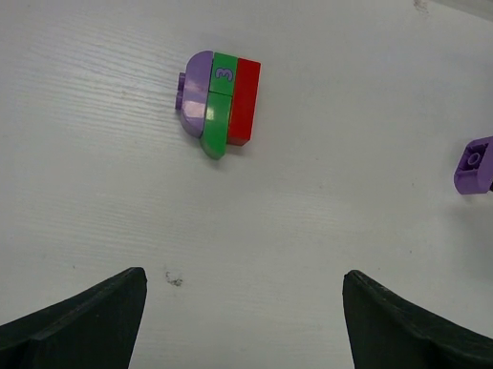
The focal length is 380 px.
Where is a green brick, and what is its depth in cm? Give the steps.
Location: (224, 64)
Endpoints: (220, 93), (226, 55)
Apparent size = sqrt((226 - 220)^2 + (93 - 55)^2) = 38 px
Real size: about 3.1 cm
Depth = focal length * real size / apparent size = 380 * 3.1 / 38 = 31.0 cm
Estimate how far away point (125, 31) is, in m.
0.300
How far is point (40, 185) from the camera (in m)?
0.292
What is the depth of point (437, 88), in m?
0.373
